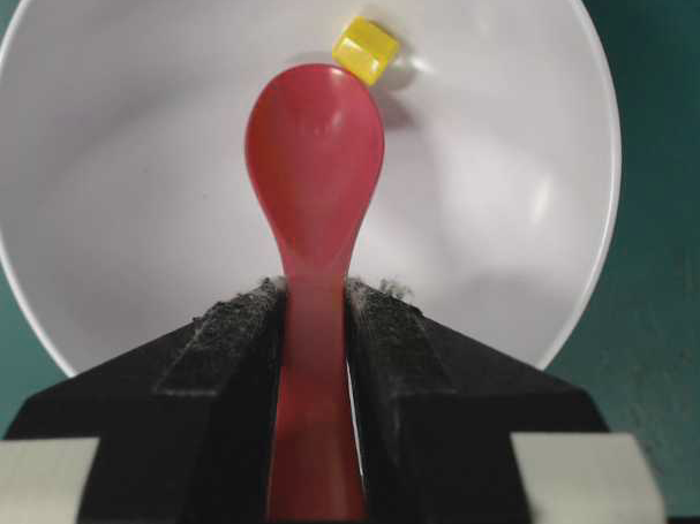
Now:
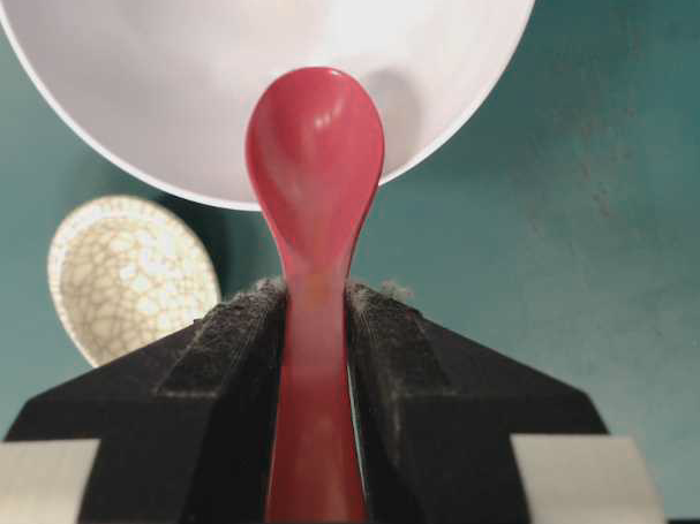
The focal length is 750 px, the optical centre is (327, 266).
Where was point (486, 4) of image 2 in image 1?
[535, 255]
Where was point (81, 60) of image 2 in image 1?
[81, 283]
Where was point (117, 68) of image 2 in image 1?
[121, 290]
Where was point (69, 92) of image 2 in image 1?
[63, 321]
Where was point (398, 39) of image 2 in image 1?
[432, 275]
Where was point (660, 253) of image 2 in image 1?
out of view
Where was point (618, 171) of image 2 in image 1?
[671, 425]
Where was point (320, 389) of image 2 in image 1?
moved
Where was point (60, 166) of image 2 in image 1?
[49, 372]
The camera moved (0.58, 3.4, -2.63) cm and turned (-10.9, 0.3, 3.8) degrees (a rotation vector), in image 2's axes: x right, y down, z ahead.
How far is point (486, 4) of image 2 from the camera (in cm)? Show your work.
Match in image 1: (535, 255)
Lens distortion: small
Without the rotation = (535, 255) rotated by (10.9, -0.3, -3.8) degrees = (529, 96)
Disparity in y = 96 - 4 = 92 px
Pixels from centre = 96 - 266 = -170 px
Depth = (focal length · move down - pixels from centre · move ahead) / disparity = (750 · 3.4 - (-170) · (-2.63)) / 92 = (2550 - 447.1) / 92 = 2102.9 / 92 = 22.9 cm
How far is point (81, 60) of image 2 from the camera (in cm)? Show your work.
Match in image 1: (81, 283)
Lens distortion: small
Without the rotation = (81, 283) rotated by (10.9, -0.3, -3.8) degrees = (71, 156)
Disparity in y = 156 - 60 = 96 px
Pixels from centre = 156 - 266 = -110 px
Depth = (focal length · move down - pixels from centre · move ahead) / disparity = (750 · 3.4 - (-110) · (-2.63)) / 96 = (2550 - 289.3) / 96 = 2260.7 / 96 = 23.5 cm
